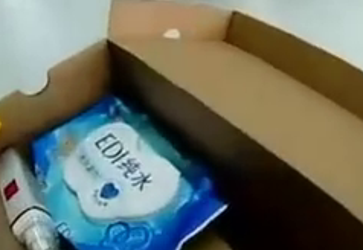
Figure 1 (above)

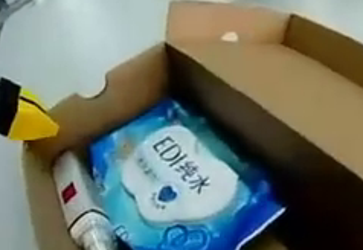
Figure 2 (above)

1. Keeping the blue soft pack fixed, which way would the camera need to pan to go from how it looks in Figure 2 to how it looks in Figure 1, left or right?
right
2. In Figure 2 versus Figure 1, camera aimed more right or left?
left
